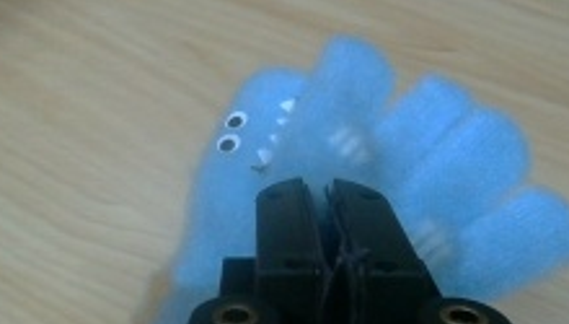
Does the camera see the bench near (34, 154) from a shorter distance than point (156, 270)?
Answer: no
the depth at point (368, 9)?
Answer: 30.9 cm
From this vantage point, how far off is point (107, 265)?
Answer: 22.0 cm
Tell me how far it is between the bench near (34, 154) and point (156, 270).
Answer: 8.6 cm
how far away is point (443, 307) from the camera in this shot
Answer: 7.2 cm
Estimate the camera's range to point (391, 27).
Answer: 30.0 cm
Verify: point (177, 112) has smaller depth from the camera than point (528, 307).
Answer: no
